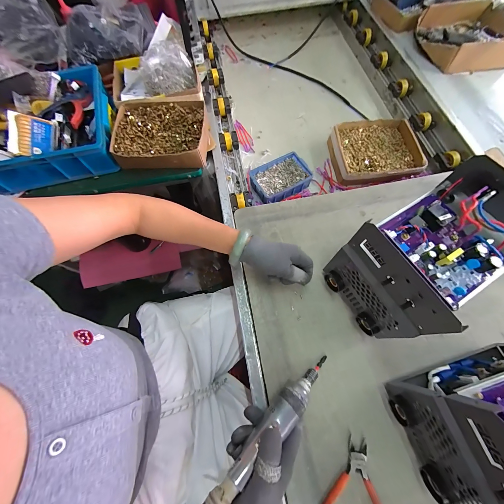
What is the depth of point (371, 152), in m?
0.600
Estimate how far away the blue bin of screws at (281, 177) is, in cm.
59.6
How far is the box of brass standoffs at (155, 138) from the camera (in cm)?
55.2
